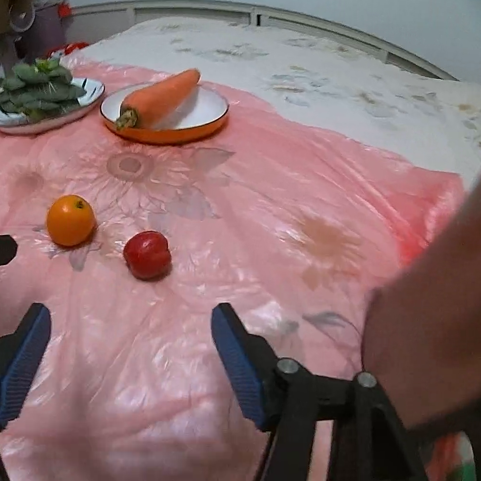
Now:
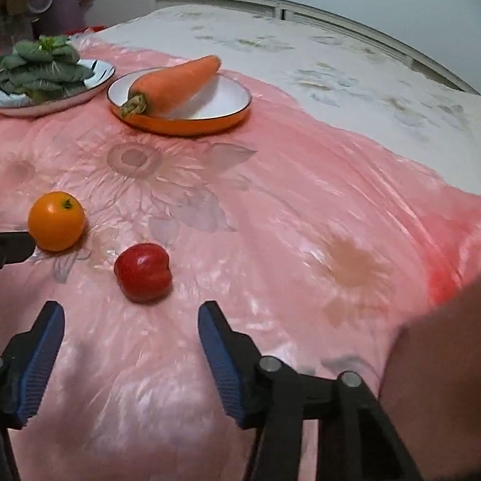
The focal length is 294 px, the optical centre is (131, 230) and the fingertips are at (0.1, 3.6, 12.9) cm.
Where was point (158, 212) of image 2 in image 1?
[155, 208]
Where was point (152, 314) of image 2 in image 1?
[158, 288]
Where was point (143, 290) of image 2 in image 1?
[149, 268]
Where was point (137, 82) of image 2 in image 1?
[127, 99]
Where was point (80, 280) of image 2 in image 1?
[95, 266]
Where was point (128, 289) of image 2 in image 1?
[136, 269]
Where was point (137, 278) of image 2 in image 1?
[143, 258]
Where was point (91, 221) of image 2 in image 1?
[98, 219]
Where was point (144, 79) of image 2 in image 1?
[134, 96]
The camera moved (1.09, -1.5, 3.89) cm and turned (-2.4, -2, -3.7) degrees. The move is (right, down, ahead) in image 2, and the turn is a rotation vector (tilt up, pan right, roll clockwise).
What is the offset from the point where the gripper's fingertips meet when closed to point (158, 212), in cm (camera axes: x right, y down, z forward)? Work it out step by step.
Same point in image 1: (155, 208)
Lens distortion: small
Without the rotation = (155, 208) rotated by (2.4, 2, 3.7) degrees = (167, 197)
Shift in y = 197 - 212 = -15 px
Pixels from centre = 197 - 230 = -33 px
Depth = (focal length * move down - pixels from centre * move ahead) / shift = (294 * (-1.5) - (-33) * 3.89) / (-15) = (-441 - (-128.37)) / (-15) = -312.63 / (-15) = 20.8 cm
Right of the camera = (x - centre x) * depth / focal length = (158 - 131) * 20.8 / 294 = 1.9 cm
Down from the camera = (y - centre y) * depth / focal length = (212 - 230) * 20.8 / 294 = -1.3 cm
From the fingertips = (right, down, depth) - fingertips = (1.9, -1.3, 20.8) - (0.1, 3.6, 12.9) = (1.8, -4.9, 7.9) cm
If I closed now, would that point be between the fingertips? no
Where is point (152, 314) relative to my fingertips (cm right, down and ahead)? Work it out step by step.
Same point in image 1: (158, 288)
Lens distortion: small
Without the rotation = (158, 288) rotated by (2.4, 2, 3.7) degrees = (165, 277)
Shift in y = 277 - 314 = -37 px
Pixels from centre = 277 - 230 = 47 px
Depth = (focal length * move down - pixels from centre * move ahead) / shift = (294 * (-1.5) - 47 * 3.89) / (-37) = (-441 - 182.83) / (-37) = -623.83 / (-37) = 16.9 cm
Right of the camera ≈ 1.3 cm
Down from the camera ≈ 5.0 cm
From the fingertips = (right, down, depth) - fingertips = (1.3, 5.0, 16.9) - (0.1, 3.6, 12.9) = (1.2, 1.4, 4.0) cm
If I closed now, would that point be between the fingertips? no
